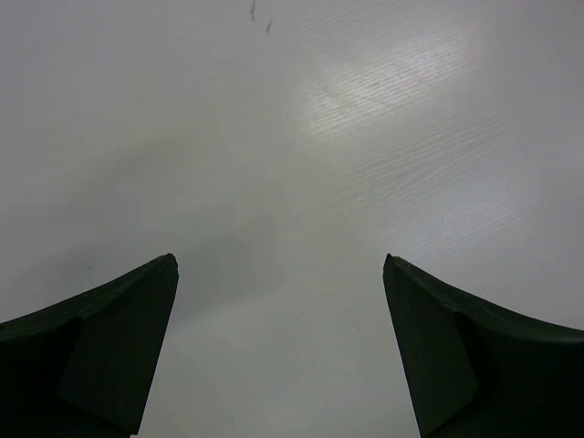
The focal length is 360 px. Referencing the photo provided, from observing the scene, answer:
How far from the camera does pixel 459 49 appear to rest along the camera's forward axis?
0.304 metres

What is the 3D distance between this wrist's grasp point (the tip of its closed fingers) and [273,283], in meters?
0.189

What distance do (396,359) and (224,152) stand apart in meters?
0.267

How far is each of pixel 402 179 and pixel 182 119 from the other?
0.650 ft

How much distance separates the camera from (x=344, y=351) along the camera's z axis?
357mm

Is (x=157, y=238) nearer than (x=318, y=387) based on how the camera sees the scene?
Yes

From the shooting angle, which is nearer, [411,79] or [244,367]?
[411,79]

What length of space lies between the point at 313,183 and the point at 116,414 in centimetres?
24.3

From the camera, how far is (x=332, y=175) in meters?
0.317

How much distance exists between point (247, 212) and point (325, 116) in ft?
0.349

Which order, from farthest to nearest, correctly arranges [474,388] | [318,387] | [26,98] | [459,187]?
1. [318,387]
2. [459,187]
3. [26,98]
4. [474,388]

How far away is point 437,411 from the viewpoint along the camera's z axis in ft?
0.317

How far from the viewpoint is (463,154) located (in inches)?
12.79

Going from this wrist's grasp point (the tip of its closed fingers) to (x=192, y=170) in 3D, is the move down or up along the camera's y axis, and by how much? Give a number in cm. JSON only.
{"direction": "up", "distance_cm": 6.0}

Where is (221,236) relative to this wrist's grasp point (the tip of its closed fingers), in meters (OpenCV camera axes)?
(-0.059, -0.003, 0.170)

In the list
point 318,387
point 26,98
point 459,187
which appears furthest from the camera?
point 318,387

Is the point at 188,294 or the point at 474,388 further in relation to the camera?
the point at 188,294

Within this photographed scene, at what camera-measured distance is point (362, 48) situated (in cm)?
29.6

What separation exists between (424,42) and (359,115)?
0.265 ft

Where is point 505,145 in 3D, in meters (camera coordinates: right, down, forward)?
(0.193, -0.068, 0.326)

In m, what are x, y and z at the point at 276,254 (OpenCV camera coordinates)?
(-0.018, 0.032, 0.327)

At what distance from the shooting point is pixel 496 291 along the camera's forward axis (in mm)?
361

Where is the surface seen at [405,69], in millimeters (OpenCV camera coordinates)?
(94, -127, 303)

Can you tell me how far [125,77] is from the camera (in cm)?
28.2

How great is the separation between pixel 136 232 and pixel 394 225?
0.232 meters

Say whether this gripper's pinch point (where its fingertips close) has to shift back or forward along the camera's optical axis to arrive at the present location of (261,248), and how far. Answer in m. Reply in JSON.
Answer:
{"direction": "forward", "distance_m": 0.176}

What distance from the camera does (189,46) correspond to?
28.1 cm
